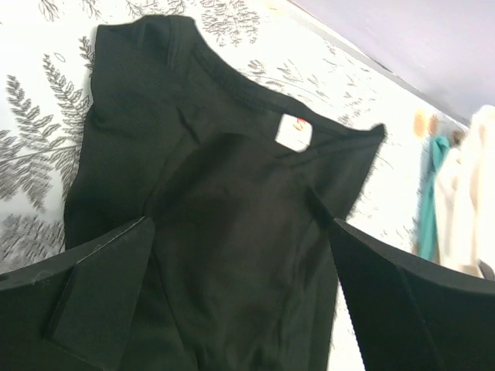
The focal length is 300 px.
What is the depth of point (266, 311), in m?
0.220
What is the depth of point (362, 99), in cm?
29.1
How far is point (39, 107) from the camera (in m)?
0.139
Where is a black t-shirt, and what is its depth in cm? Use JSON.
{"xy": [181, 151], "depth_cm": 18.1}
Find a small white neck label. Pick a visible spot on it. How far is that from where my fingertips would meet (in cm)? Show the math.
Where the fingertips would meet: at (238, 225), depth ≈ 14.9 cm
Small white neck label: at (295, 133), depth ≈ 24.0 cm
Ahead = object depth - fingertip depth = 24.0 - 14.9 = 9.1 cm
Right of the fingertips ≈ 4.4 cm
Down from the fingertips ≈ -6.2 cm
Total distance = √(ahead² + right² + down²) = √(9.1² + 4.4² + (-6.2)²) = 11.9 cm
